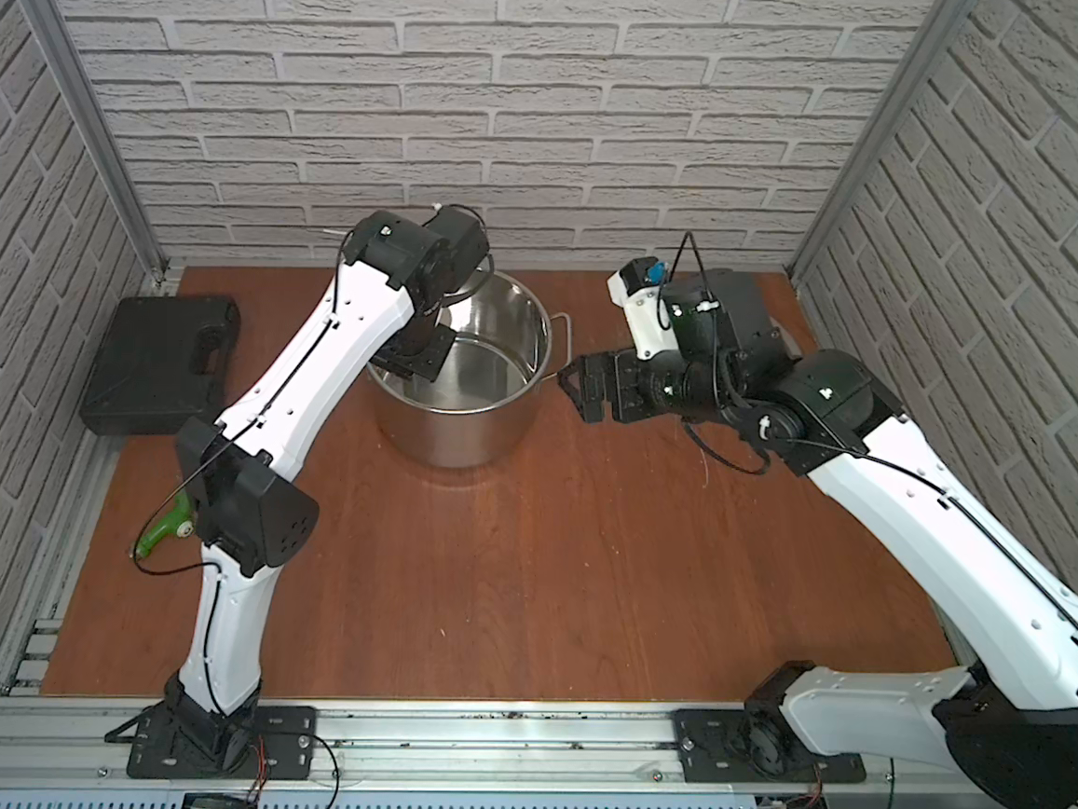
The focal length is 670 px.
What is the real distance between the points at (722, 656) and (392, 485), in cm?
47.0
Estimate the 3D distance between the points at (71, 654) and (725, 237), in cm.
118.5
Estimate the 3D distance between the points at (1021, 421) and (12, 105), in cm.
128.2
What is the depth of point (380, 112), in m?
1.034
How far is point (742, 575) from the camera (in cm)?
88.4
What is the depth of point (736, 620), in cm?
85.2
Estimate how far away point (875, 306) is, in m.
1.058
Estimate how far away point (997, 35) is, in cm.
83.0
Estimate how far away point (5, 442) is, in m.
0.849
